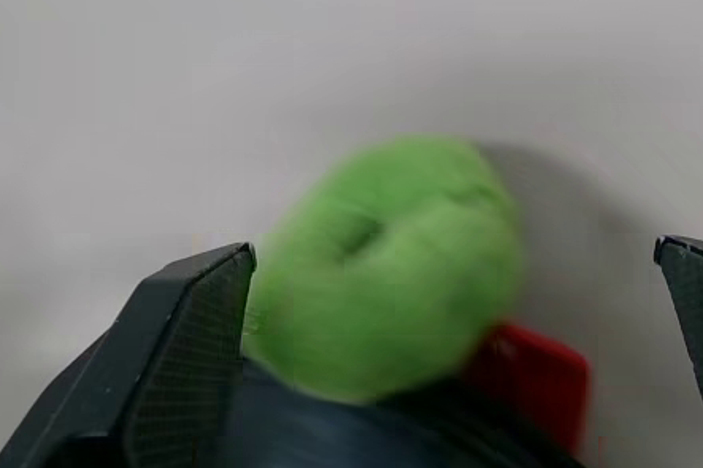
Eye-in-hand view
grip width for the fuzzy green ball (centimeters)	5.6
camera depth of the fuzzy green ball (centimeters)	10.5
